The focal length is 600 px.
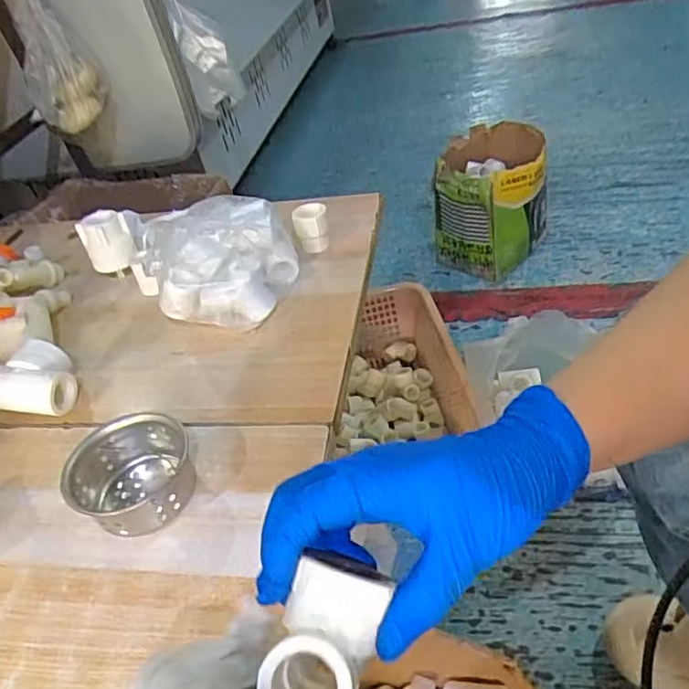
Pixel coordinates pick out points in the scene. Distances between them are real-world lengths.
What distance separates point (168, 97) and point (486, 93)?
1.334m

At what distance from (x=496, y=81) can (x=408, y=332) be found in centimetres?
140.1

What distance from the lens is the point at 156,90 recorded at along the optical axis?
108.6 cm

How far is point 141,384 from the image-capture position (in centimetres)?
47.1

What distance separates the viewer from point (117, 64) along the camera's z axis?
3.499 ft

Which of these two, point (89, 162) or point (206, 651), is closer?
point (206, 651)

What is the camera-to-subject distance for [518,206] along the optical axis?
115.7 cm

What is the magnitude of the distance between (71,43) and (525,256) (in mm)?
939

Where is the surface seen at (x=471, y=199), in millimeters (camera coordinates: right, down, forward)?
(244, -277, 1140)

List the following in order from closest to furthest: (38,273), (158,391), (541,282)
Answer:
(158,391)
(38,273)
(541,282)

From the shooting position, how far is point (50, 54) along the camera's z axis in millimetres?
1032

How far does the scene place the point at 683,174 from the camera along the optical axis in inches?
56.85

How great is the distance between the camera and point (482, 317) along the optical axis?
1.175 m

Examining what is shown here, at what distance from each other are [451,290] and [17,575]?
3.362 feet

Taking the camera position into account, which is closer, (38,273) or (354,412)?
(38,273)

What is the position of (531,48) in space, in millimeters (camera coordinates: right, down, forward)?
(738, -1167, 2354)

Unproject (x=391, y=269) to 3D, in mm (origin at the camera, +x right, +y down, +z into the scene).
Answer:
(111, -177, 1402)

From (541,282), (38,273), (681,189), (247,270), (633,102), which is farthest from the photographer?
(633,102)

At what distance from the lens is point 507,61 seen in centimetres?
225.2

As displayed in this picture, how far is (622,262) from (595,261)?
5.2cm

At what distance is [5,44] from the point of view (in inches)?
42.08

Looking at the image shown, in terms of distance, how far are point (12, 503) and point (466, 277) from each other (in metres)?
1.034

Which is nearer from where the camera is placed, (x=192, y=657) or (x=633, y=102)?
(x=192, y=657)
